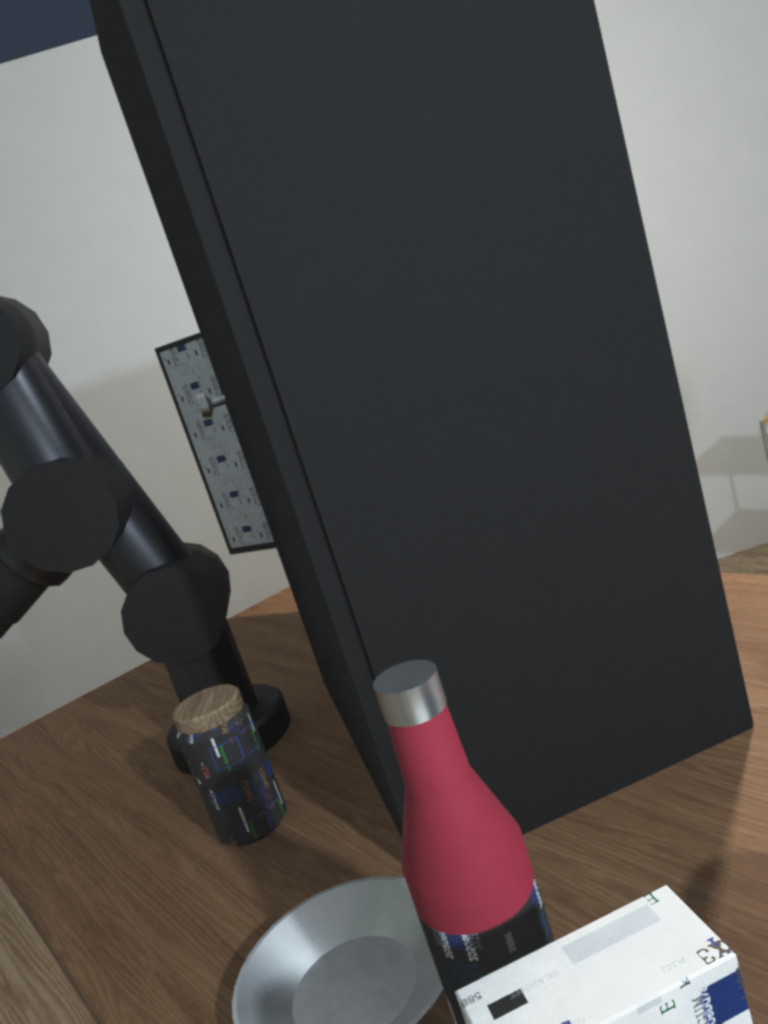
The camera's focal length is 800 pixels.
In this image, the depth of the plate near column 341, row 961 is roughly 52.3 centimeters.
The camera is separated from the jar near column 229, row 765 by 66.7 centimeters.
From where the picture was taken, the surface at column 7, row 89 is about 270.2 centimeters away.
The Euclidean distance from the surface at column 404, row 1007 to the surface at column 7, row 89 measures 308.7 centimeters.
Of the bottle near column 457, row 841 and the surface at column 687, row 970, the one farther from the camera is the bottle near column 457, row 841.
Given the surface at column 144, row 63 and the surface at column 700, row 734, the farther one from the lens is the surface at column 700, row 734.
